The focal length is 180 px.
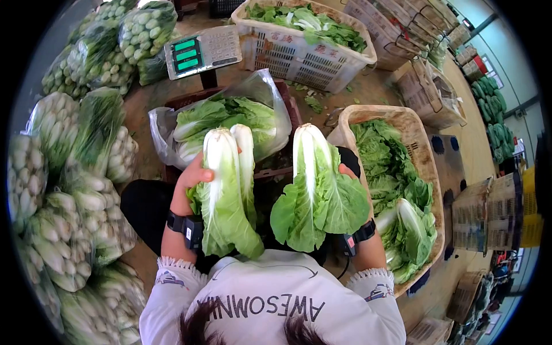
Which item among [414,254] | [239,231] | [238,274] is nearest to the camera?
[238,274]

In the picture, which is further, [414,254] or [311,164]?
[414,254]

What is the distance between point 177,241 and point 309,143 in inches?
12.42

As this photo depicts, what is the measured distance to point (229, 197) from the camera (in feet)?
0.860

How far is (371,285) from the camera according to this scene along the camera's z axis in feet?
0.824

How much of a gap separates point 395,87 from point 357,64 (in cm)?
78.7

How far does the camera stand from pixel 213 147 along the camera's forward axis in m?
0.248

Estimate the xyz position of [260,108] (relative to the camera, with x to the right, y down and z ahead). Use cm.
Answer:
(-4.9, -20.6, 54.4)

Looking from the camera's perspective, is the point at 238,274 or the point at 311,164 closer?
the point at 238,274

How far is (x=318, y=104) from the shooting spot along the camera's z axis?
85.7cm

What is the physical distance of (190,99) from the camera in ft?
1.803

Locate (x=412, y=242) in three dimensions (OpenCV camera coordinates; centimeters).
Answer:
(43.4, 22.4, 40.4)

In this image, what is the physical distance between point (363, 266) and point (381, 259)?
4.8 cm

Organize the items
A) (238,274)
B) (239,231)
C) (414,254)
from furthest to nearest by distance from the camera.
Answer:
(414,254)
(239,231)
(238,274)

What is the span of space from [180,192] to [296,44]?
2.333ft

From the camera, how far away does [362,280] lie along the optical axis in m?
0.280

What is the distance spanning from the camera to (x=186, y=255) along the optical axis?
0.982ft

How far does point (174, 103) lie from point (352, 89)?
1005mm

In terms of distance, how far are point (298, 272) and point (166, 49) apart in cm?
66.7

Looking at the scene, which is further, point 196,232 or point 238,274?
point 196,232

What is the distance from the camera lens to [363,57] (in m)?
0.566

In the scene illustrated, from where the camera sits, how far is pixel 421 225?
1.331ft

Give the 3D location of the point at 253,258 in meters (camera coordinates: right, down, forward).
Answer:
(-0.045, 0.172, 0.325)
